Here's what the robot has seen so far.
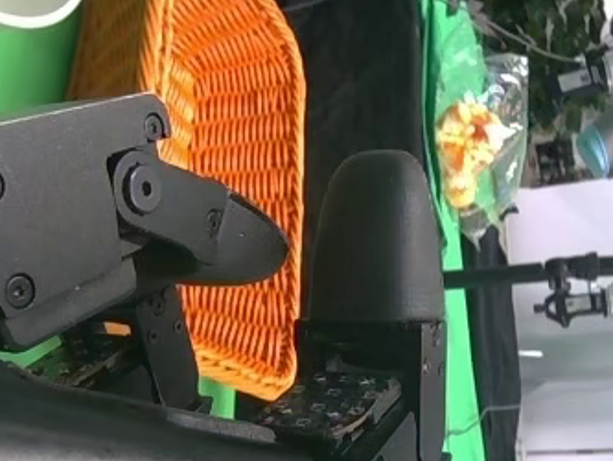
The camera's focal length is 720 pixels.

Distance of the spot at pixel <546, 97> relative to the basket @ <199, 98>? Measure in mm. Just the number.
801

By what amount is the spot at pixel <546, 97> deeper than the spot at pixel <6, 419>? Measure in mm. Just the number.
1124

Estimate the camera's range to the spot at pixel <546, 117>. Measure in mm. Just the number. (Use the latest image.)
1210

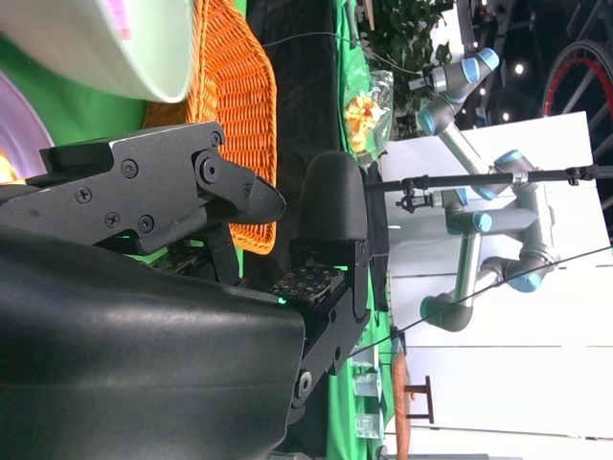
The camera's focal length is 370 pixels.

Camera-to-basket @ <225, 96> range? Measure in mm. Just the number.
532

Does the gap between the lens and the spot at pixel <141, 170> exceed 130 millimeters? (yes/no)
No

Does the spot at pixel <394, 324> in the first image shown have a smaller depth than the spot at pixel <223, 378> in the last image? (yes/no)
No

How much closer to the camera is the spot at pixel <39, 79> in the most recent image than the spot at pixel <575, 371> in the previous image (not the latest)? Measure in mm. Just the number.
1224

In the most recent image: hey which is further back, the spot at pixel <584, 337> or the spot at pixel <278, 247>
spot at pixel <584, 337>

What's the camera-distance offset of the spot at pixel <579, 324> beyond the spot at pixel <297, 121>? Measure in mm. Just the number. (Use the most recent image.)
585

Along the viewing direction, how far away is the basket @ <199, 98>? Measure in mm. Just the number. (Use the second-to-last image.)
560

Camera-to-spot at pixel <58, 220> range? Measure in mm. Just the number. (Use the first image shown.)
105

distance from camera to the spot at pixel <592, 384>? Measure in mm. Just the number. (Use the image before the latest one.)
1522

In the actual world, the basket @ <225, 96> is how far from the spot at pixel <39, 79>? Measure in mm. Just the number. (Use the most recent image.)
273

